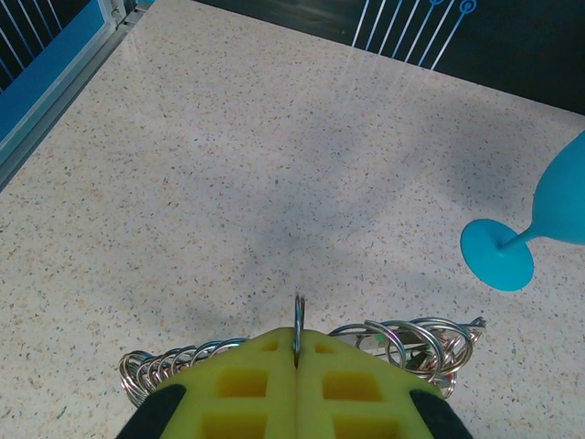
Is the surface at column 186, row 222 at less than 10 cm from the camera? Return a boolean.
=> False
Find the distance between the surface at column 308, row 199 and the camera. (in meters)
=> 0.343 m.
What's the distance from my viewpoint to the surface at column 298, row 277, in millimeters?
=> 303 mm.
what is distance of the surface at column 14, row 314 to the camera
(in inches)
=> 10.1 in.
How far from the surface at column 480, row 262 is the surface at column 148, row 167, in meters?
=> 0.326 m.
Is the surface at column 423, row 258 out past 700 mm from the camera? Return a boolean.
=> False
